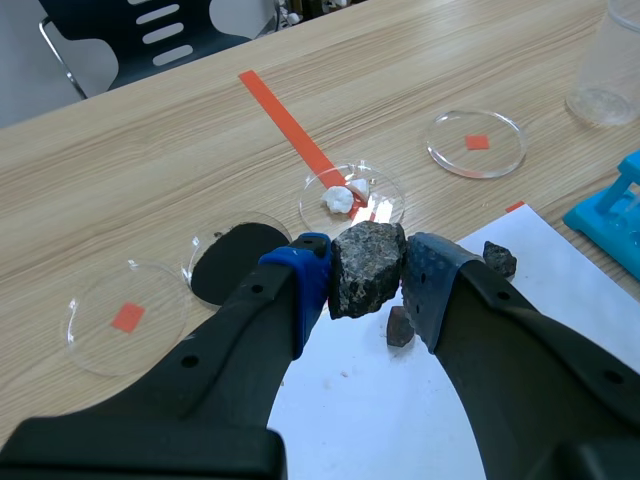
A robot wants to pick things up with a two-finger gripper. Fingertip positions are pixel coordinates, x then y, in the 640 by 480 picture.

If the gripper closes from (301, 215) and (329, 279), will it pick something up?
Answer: No

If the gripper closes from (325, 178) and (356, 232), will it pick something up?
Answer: Yes

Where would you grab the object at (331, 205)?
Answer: [[332, 182], [343, 230]]

